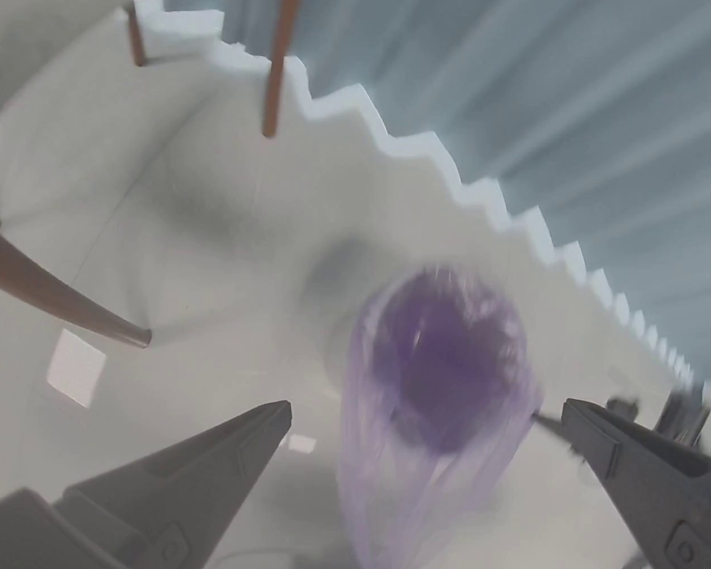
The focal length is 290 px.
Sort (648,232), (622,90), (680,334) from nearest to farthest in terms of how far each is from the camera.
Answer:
(622,90) → (648,232) → (680,334)

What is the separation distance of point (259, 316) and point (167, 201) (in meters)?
0.24

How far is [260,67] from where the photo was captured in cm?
54.6

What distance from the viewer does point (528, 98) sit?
0.38 m

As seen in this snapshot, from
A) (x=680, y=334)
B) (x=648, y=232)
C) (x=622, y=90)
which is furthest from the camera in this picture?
(x=680, y=334)

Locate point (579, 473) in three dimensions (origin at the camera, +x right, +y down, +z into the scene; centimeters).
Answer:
(62.5, 58.9, 61.9)

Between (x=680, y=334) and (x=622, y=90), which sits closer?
(x=622, y=90)

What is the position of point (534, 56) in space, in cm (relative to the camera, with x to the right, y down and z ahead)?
(27.8, -38.2, 33.8)

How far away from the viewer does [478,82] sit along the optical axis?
17.05 inches

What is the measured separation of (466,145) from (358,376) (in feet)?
1.72

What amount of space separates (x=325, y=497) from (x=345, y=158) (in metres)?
0.63

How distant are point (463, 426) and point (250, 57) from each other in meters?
0.77

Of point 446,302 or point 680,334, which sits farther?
point 680,334

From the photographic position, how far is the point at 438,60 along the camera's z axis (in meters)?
0.38

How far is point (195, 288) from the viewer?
0.44 meters

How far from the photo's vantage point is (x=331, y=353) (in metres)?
0.49

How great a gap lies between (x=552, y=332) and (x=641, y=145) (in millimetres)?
519

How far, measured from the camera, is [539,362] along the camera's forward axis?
63.4 centimetres

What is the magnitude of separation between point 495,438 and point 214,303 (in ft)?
1.40

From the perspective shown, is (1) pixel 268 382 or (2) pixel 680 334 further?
(2) pixel 680 334

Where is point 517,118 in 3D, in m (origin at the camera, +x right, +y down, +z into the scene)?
(0.280, -0.299, 0.419)

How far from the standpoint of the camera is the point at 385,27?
1.326ft

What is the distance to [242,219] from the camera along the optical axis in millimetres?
486
